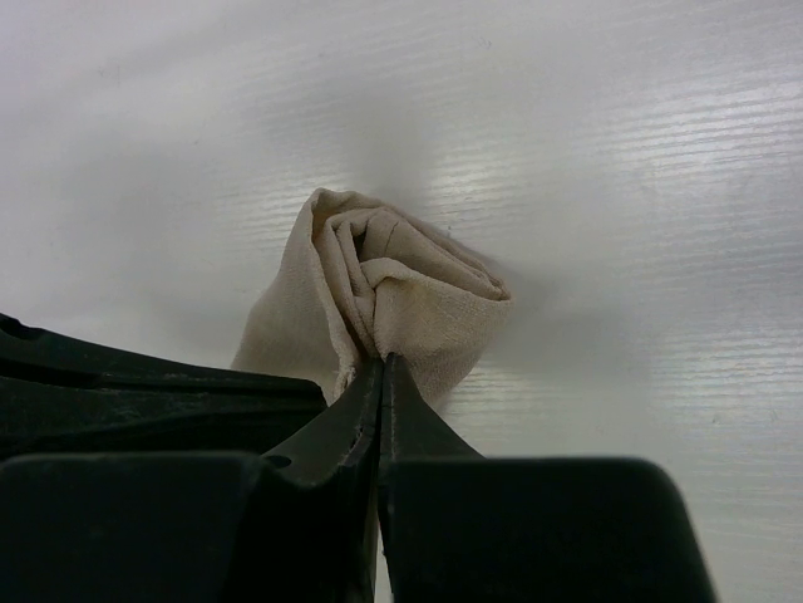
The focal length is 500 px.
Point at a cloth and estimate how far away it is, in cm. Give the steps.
Pixel: (372, 283)
Opposite edges: (278, 270), (472, 365)
Size in pixels = √((472 - 278)² + (365 - 270)²) = 216 px
Physical size ≈ 7.2 cm
Distance from the camera = focal length · physical size / size in pixels = 500 · 7.2 / 216 = 16.7 cm
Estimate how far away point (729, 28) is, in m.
0.146
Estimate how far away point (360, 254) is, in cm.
17.4
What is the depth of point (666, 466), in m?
0.177
